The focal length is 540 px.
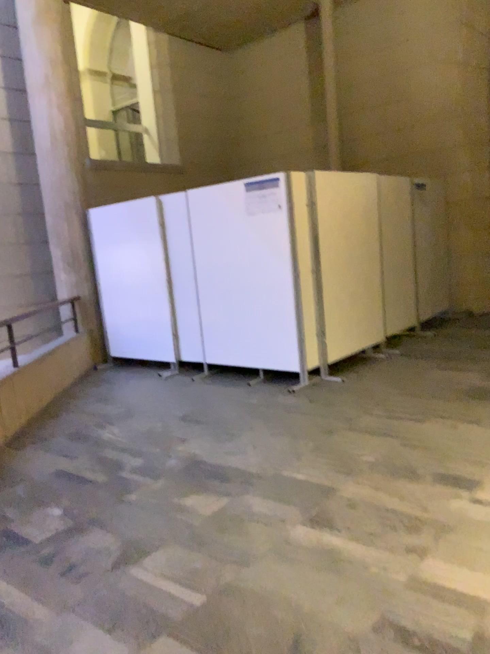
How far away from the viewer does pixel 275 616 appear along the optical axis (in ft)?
6.59

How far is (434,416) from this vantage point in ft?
13.2

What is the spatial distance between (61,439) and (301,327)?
2.23 meters

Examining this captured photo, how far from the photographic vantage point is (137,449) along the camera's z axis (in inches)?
154

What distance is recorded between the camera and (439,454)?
3.34 m

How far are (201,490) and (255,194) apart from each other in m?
2.84

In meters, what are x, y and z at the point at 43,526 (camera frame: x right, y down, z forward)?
(-1.07, 1.10, 2.90)

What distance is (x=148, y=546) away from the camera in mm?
2592

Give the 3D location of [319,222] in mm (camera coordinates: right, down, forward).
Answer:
(681, -883, 4934)

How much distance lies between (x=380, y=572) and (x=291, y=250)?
3.10 m

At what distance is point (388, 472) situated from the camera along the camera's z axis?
3.15 meters

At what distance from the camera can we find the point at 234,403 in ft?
15.8

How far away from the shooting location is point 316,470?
3273 mm

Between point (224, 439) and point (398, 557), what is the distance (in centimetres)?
184

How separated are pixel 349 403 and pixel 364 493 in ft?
5.37

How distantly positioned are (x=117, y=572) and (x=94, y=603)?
21cm

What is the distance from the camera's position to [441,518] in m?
2.59

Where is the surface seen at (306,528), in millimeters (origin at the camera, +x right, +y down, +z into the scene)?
(298, 999, 2604)
